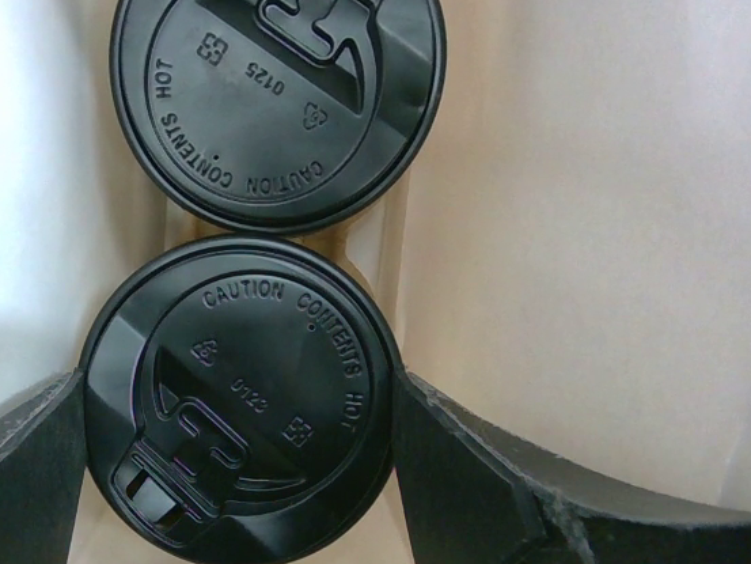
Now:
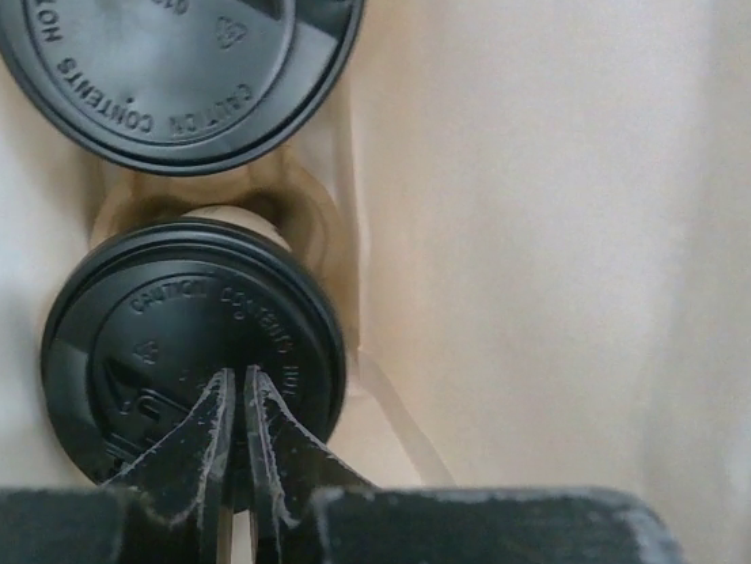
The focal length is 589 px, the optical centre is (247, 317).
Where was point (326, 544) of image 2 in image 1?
on the gripper
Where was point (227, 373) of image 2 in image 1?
moved
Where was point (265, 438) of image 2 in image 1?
on the gripper
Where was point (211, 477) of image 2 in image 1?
on the gripper
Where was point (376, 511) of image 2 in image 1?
on the gripper
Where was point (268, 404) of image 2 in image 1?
on the gripper
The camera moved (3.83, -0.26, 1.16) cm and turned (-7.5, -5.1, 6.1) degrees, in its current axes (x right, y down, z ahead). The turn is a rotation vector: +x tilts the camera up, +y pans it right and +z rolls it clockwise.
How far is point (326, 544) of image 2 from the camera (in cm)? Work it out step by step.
Match in image 1: it moves with the camera, so can't triangulate
Depth ≈ 3.3 cm
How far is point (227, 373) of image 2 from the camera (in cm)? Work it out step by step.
Match in image 1: it moved, so can't triangulate
Depth ≈ 13.9 cm
